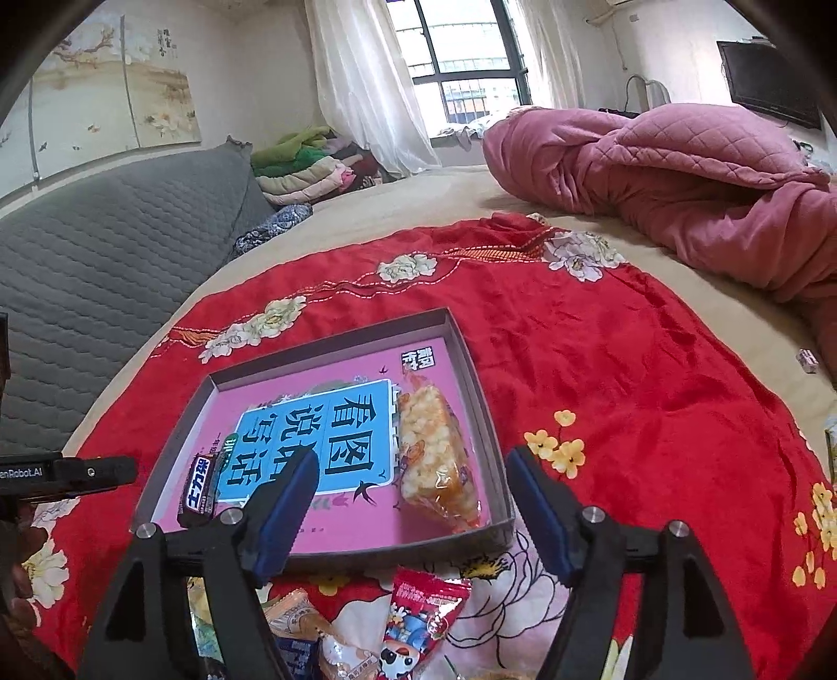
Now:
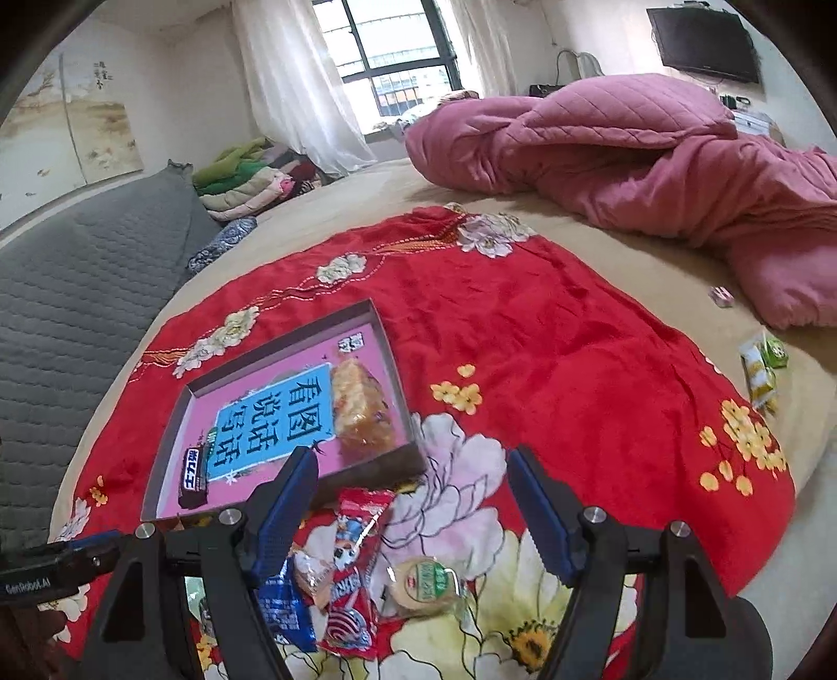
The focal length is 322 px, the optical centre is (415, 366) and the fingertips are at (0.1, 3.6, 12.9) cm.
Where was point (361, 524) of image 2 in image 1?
[426, 623]
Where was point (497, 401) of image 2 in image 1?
[608, 467]
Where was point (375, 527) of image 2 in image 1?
[443, 627]
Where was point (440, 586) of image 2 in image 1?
out of view
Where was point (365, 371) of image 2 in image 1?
[447, 406]
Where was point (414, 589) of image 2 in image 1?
out of view
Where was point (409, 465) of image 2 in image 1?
[495, 543]
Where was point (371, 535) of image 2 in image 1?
[436, 638]
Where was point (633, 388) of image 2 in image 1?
[745, 463]
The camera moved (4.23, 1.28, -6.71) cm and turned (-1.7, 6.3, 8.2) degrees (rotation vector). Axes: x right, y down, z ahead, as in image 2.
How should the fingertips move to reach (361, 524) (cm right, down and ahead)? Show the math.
In image 1: (426, 623)
Lens distortion: too large to triangulate
Estimated depth ~ 18.2 cm
Right of the camera ~ -3.3 cm
Down from the camera ~ 9.9 cm
From the fingertips = (right, down, depth) - fingertips = (-3.3, 9.9, 18.2) - (0.1, 3.6, 12.9) = (-3.4, 6.3, 5.3) cm
Between the fingers? no
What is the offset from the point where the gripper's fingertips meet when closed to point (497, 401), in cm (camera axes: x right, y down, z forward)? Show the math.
In image 1: (608, 467)
Lens distortion: too large to triangulate
Estimated depth ~ 25.2 cm
Right of the camera ~ 6.6 cm
Down from the camera ~ 2.9 cm
From the fingertips = (right, down, depth) - fingertips = (6.6, 2.9, 25.2) - (0.1, 3.6, 12.9) = (6.5, -0.7, 12.3) cm
Between the fingers? no
